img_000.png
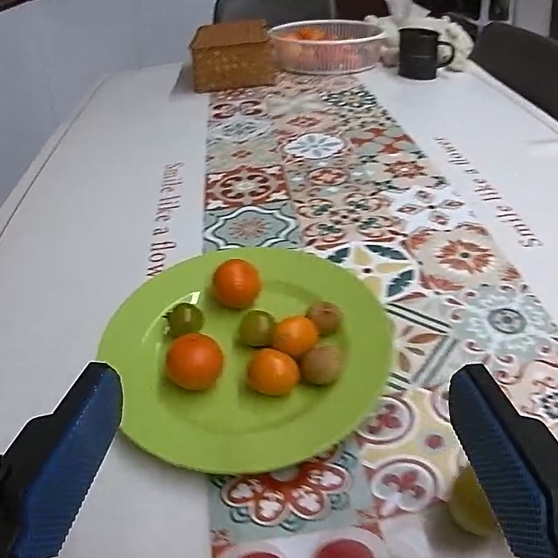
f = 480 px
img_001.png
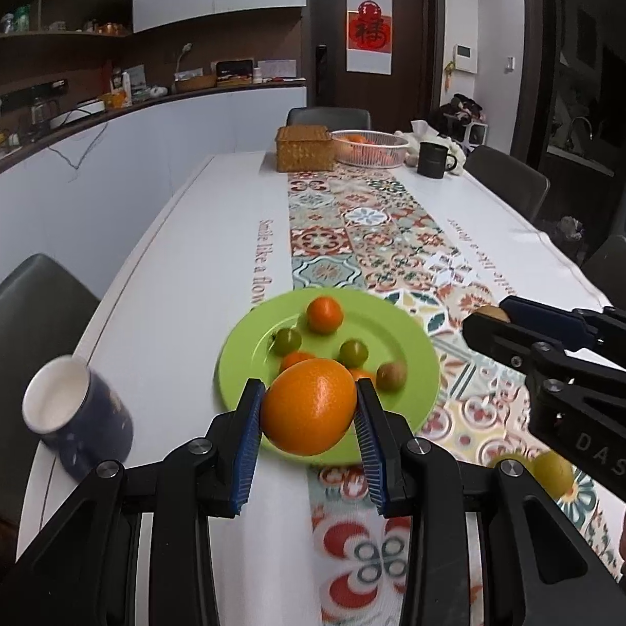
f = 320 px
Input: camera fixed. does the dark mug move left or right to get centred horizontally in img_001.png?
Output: right
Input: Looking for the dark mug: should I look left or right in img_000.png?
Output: right
